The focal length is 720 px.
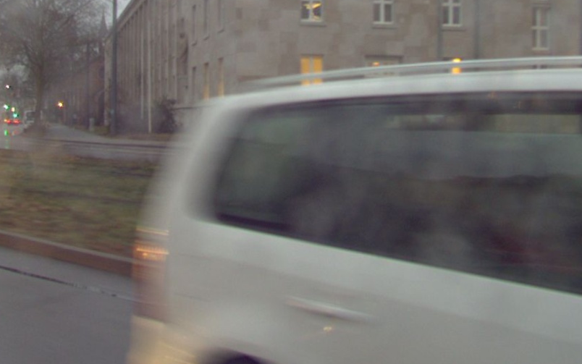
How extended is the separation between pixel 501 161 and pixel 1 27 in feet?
180

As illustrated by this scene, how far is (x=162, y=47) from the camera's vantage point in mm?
52667

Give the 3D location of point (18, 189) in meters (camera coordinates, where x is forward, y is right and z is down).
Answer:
(13.08, -5.10, 0.17)

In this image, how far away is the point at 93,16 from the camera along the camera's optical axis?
56822 millimetres

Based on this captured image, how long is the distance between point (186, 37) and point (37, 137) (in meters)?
13.1

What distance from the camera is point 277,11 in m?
32.7

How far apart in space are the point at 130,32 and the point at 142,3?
9.91 m

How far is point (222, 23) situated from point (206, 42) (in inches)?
110

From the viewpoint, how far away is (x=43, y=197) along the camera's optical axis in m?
11.7

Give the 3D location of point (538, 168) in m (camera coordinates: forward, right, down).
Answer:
(2.16, 0.68, -0.04)

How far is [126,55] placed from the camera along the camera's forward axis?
7422 cm

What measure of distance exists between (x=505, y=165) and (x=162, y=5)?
52.9 meters

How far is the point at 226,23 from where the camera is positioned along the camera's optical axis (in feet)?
111

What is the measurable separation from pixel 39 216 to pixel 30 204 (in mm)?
1249

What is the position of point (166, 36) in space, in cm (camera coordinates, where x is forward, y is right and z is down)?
(5249, -930, -1051)

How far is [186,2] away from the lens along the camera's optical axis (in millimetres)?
43089

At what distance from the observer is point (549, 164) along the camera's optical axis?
2140mm

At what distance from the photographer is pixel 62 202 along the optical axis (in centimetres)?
1038
